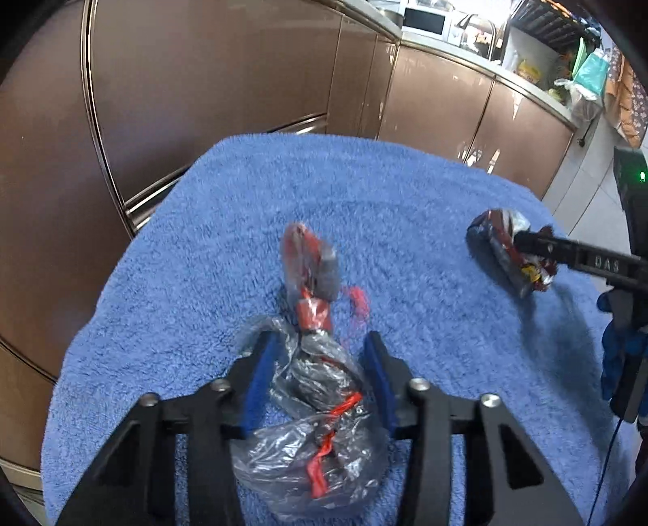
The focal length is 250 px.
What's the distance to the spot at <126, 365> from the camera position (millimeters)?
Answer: 98
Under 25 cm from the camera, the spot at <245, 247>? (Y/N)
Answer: Y
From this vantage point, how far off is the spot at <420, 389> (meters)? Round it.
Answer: 0.07
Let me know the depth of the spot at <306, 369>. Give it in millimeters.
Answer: 102
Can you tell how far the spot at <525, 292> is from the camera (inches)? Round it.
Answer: 6
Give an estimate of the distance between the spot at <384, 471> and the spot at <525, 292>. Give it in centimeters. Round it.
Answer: 18
